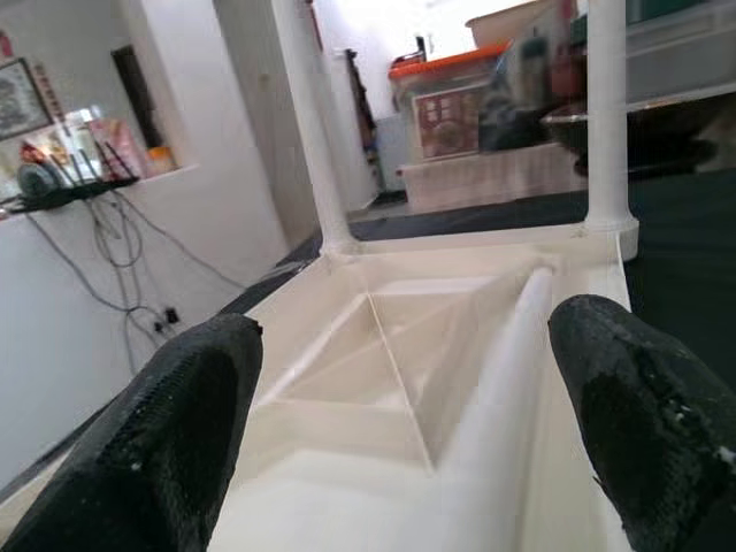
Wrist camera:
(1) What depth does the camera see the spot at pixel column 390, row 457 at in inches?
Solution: 9.2 inches
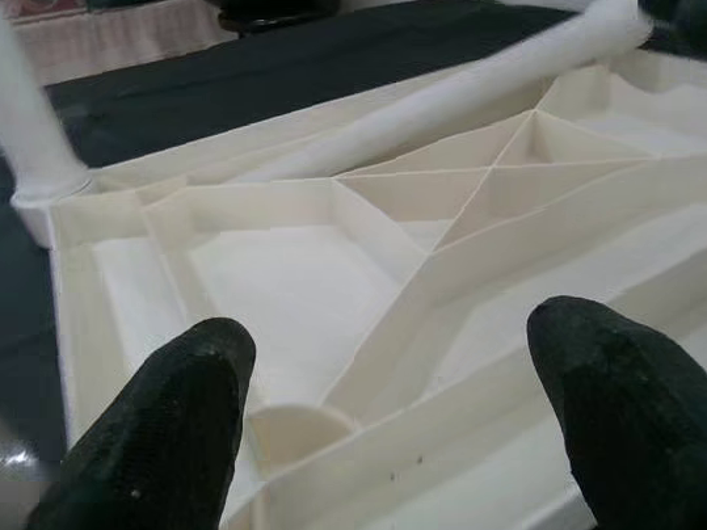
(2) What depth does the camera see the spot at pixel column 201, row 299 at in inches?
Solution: 10.5 inches
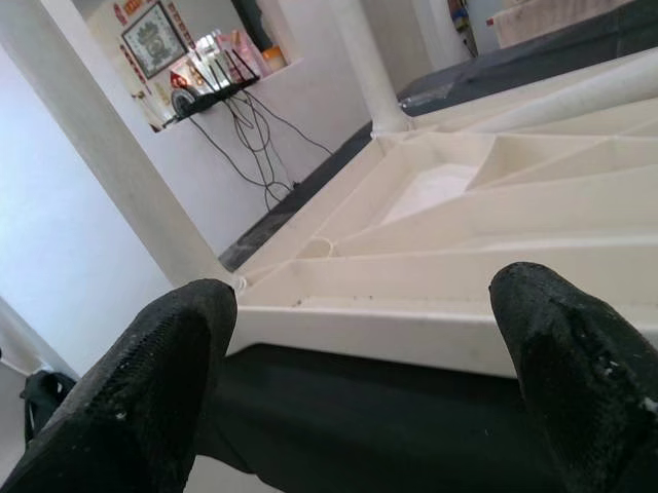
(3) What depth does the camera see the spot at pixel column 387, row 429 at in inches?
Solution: 6.7 inches
